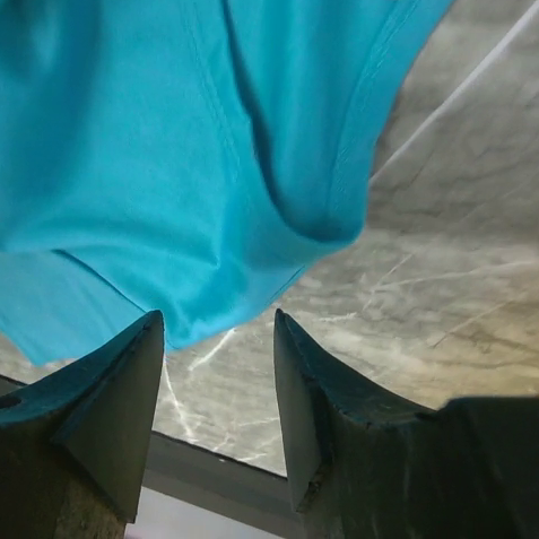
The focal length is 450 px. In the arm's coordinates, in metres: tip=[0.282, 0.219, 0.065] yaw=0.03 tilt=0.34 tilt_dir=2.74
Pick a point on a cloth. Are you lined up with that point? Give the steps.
Cloth: at (92, 161)
Spot straight below the gripper: (244, 262)
Offset right in the picture ≈ -0.072 m
Offset up in the picture ≈ 0.023 m
Picture right, in the arm's axes = (cos(yaw), sin(yaw)) = (cos(0.03), sin(0.03)) = (1.000, 0.030)
Picture up, in the arm's axes = (-sin(yaw), cos(yaw)) = (-0.030, 1.000)
Move = offset right × picture right + offset up × picture up = -0.072 × (1.000, 0.030) + 0.023 × (-0.030, 1.000) = (-0.073, 0.021) m
Goal = tip + move = (0.282, 0.219) + (-0.073, 0.021) = (0.209, 0.240) m
Distance to move = √((-0.073)² + 0.021²) = 0.076 m
Lined up (within 0.02 m)? 0.076 ≥ 0.02, so no
